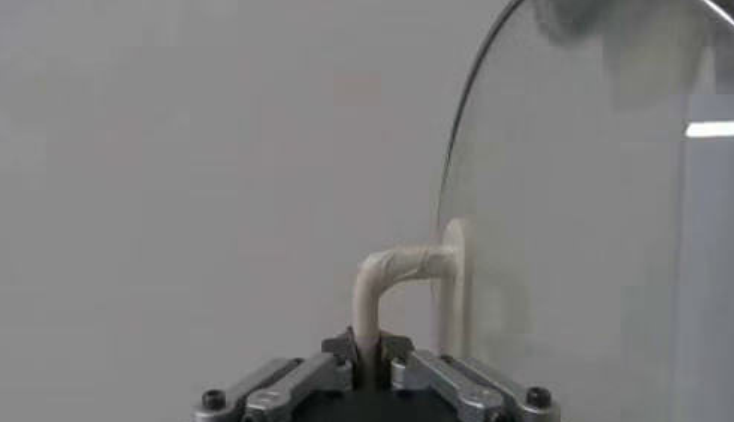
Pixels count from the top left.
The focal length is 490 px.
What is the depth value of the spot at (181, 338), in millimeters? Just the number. 593
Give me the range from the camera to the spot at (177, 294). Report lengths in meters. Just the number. 0.586
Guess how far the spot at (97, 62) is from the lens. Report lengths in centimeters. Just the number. 54.4
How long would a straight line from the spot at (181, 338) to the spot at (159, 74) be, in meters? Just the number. 0.318
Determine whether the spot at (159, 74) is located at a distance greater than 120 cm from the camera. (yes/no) No.
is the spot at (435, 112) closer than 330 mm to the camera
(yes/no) No.
